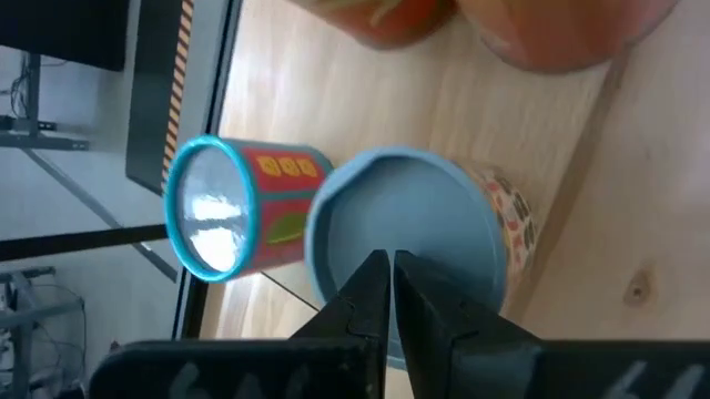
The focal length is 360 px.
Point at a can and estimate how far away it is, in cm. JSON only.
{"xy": [242, 183], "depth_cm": 13.4}
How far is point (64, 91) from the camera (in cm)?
246.5
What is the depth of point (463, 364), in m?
0.053
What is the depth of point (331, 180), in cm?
10.9
